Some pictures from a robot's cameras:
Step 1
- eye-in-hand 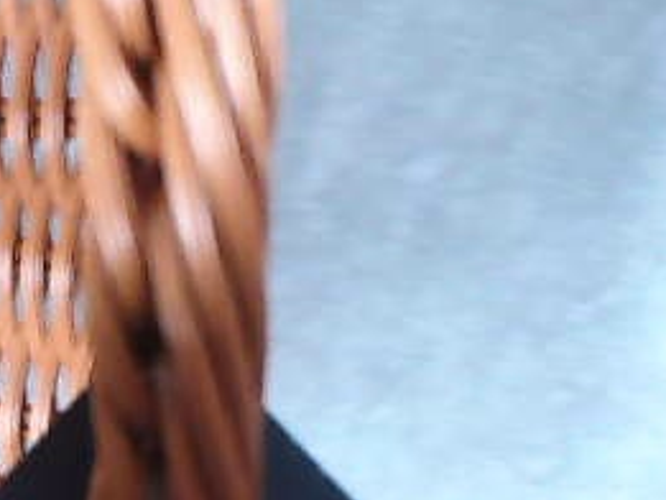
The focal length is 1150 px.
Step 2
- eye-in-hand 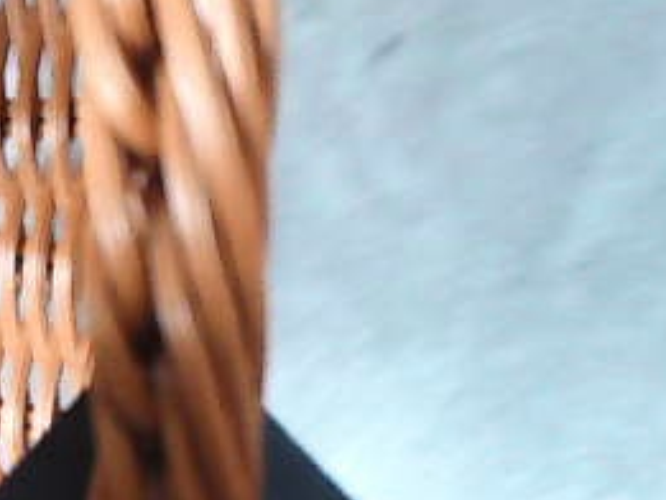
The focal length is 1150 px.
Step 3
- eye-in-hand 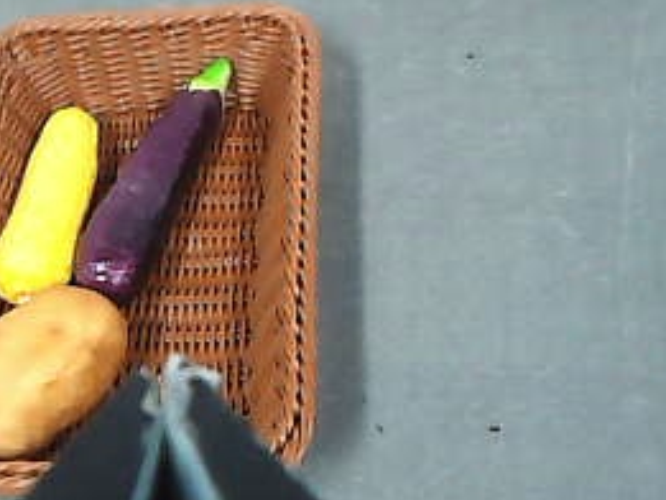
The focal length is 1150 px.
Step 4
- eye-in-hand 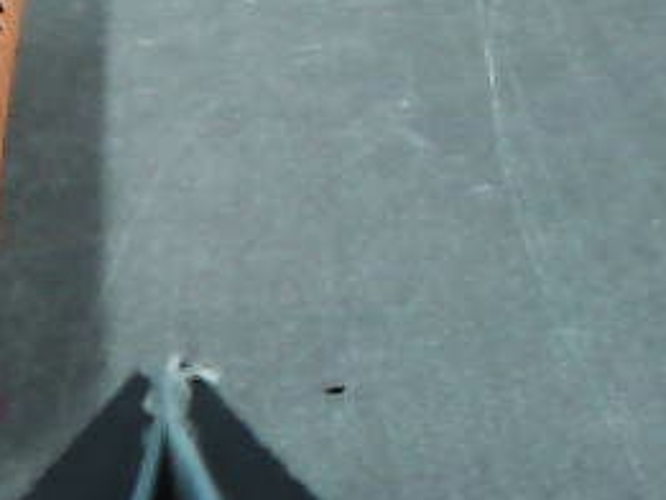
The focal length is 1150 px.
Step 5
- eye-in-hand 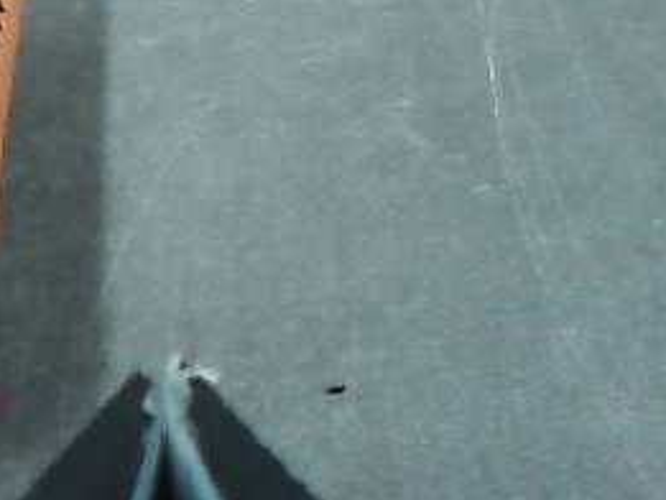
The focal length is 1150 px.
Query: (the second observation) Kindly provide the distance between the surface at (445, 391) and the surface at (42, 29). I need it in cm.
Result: about 18.8 centimeters
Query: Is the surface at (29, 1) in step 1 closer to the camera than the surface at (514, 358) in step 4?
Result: yes
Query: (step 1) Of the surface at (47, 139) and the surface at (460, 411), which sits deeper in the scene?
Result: the surface at (460, 411)
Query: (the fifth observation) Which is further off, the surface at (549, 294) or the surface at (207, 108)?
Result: the surface at (207, 108)
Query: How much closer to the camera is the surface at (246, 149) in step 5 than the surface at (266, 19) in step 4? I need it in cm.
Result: 7.5 centimeters
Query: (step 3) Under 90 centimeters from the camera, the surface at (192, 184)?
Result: yes
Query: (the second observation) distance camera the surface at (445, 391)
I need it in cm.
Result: about 31.8 centimeters
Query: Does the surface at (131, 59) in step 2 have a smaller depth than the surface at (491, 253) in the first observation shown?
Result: yes
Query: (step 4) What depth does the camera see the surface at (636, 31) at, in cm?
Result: about 45.6 centimeters
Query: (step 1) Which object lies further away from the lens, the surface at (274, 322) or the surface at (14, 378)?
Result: the surface at (274, 322)
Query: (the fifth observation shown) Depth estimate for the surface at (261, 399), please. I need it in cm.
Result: about 29.6 centimeters
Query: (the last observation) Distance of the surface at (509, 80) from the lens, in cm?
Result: about 42.5 centimeters
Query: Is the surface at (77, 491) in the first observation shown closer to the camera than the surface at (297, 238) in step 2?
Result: yes
